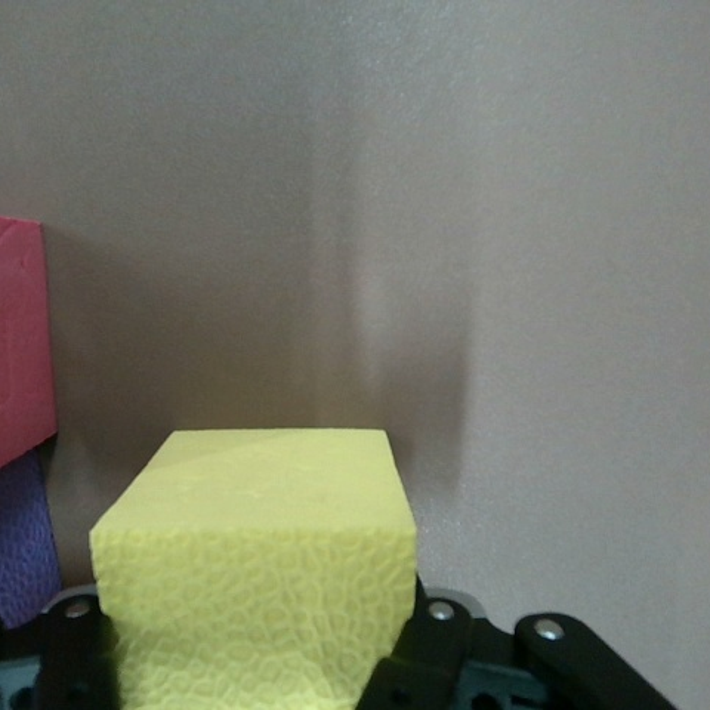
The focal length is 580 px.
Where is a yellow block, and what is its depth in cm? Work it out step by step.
Location: (255, 555)
Endpoints: (95, 569), (414, 569)
Span in pixels = 414 - 95 = 319 px
Physical span ≈ 5.9 cm
Depth = focal length · physical span / span in pixels = 580 · 5.9 / 319 = 10.7 cm
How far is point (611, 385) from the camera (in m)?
0.158
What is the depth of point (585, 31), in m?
0.143
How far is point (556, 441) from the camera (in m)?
0.161
